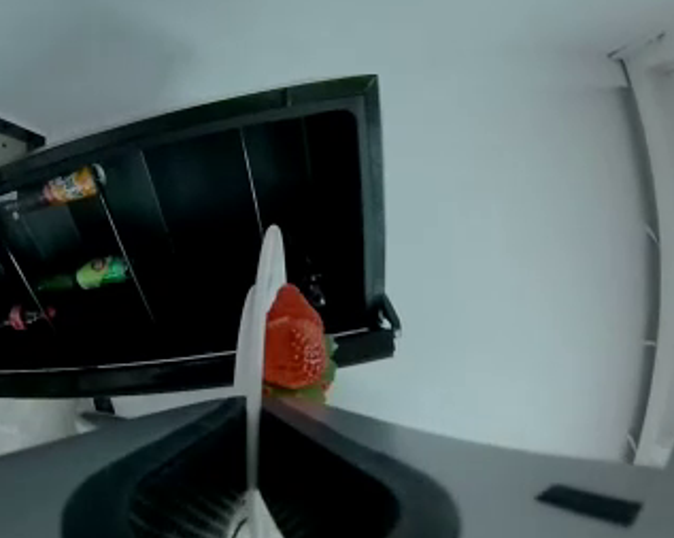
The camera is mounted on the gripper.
Q: Say the depth of the strawberry seen at (296, 337). Tell me briefly.
A: About 13.9 centimeters from the camera.
Q: the open fridge seen at (145, 260) further from lens than pixel (26, 419)
Return a boolean.
A: False
Q: Tell me how far it is between pixel (24, 413) and the open fridge seen at (145, 260). Tell me briefly.
A: Just about 80.7 centimeters.
Q: What depth would a depth sensor at the camera report for pixel (364, 398)? Tell me briefly.
A: It's roughly 120.2 centimeters from the lens.
